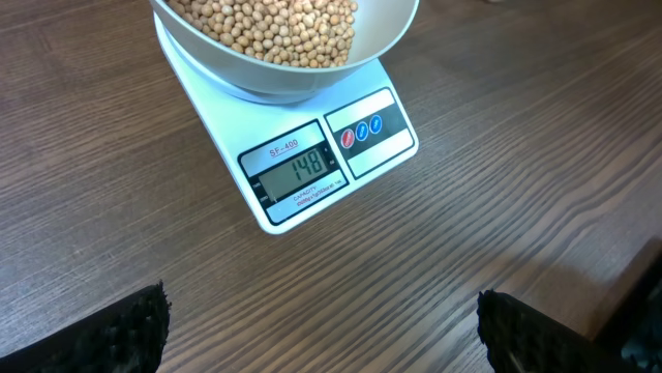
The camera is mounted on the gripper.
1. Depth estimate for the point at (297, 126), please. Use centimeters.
~24.5 cm.
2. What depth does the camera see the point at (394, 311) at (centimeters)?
~26.7 cm.
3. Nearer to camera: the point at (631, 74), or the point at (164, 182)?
The point at (164, 182).
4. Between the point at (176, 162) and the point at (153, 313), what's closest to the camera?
The point at (153, 313).
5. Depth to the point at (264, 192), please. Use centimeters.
~23.2 cm.
